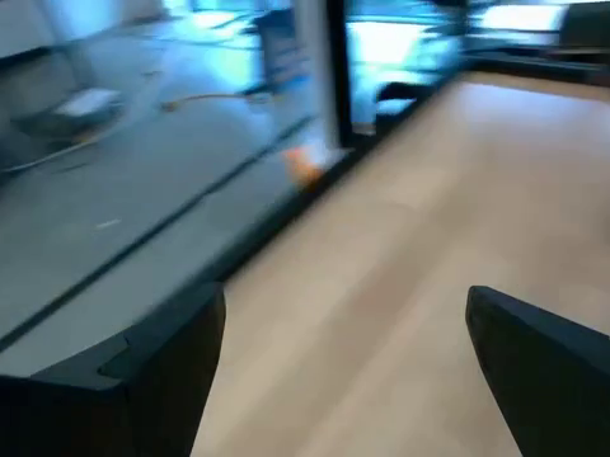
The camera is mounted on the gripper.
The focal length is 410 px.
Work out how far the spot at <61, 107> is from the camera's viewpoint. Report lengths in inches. 112.5 inches
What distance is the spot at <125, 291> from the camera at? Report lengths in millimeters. 1611 millimeters
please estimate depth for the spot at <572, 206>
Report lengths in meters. 0.384 meters
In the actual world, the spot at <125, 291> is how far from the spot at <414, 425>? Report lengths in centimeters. 156.8 centimeters
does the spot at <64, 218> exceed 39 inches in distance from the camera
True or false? True
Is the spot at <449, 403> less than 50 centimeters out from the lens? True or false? True
